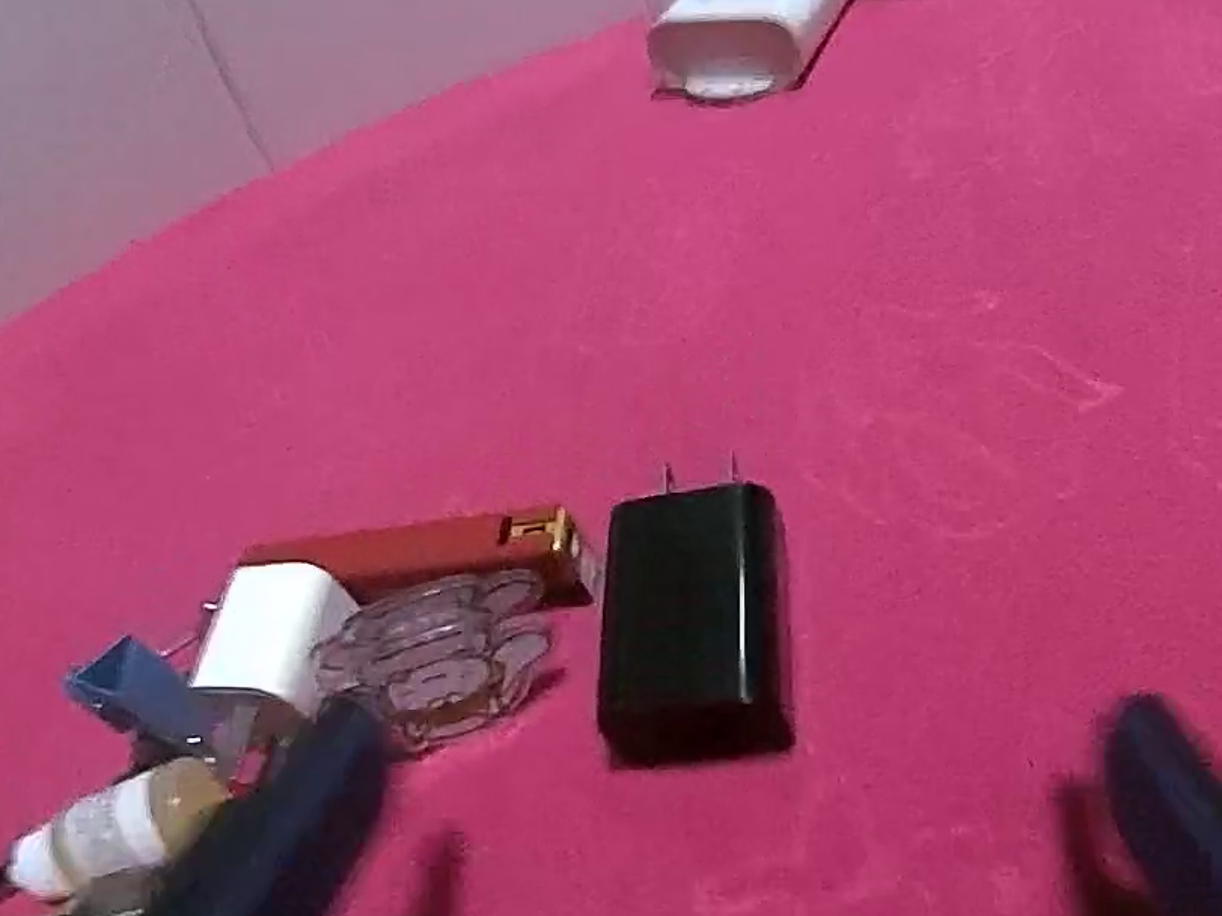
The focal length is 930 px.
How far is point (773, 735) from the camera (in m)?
0.141
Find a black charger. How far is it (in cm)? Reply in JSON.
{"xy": [698, 619], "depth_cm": 14.2}
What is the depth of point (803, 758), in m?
0.143
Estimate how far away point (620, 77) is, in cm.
34.5
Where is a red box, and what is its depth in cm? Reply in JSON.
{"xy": [439, 552], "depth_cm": 16.8}
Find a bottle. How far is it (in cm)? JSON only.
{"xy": [122, 830], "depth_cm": 13.4}
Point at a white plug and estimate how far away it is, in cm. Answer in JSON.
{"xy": [273, 635], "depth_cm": 15.1}
